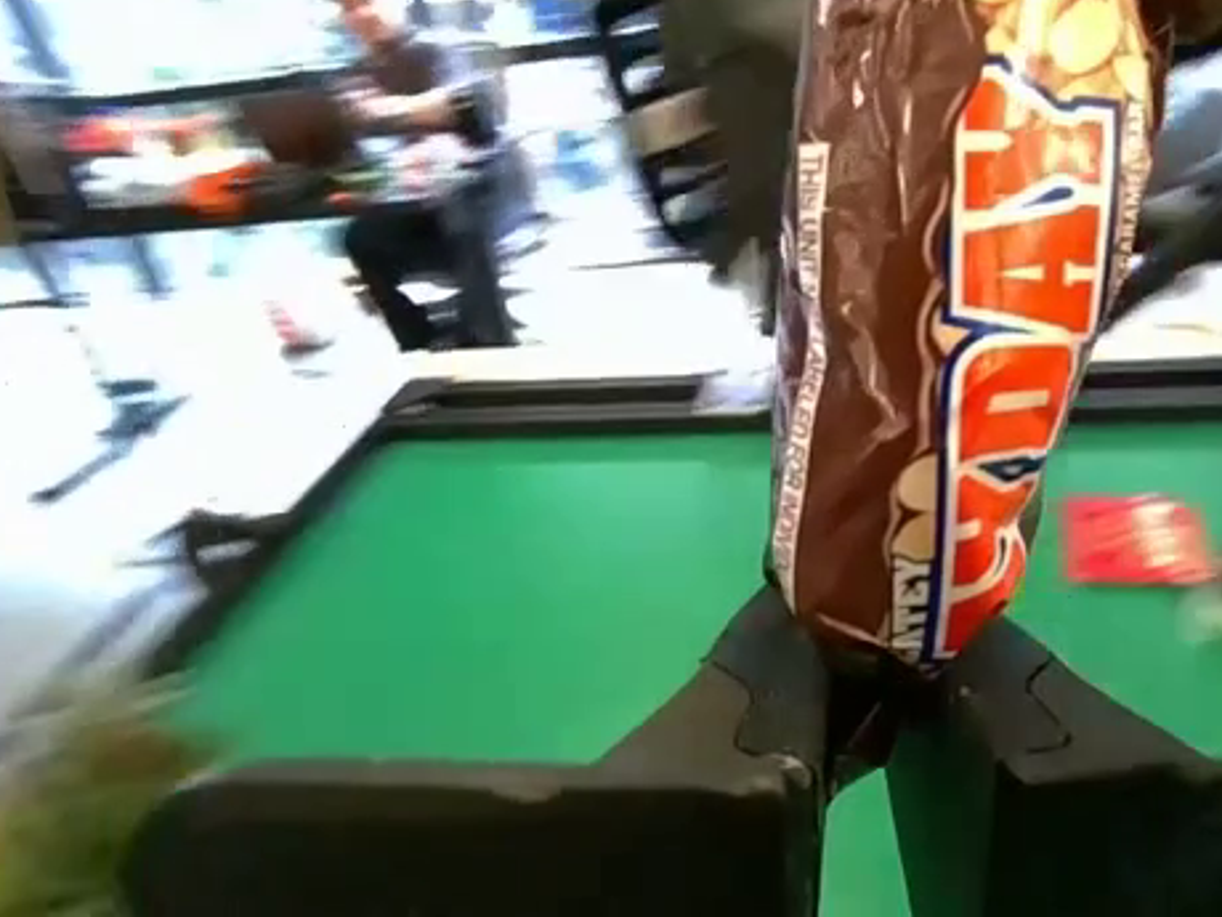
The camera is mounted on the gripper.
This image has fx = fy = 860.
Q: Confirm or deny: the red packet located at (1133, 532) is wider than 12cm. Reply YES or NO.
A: NO
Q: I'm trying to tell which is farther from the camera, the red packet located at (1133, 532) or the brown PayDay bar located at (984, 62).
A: The red packet is more distant.
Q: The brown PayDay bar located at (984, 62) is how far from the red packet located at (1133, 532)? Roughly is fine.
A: Looks like 50cm.
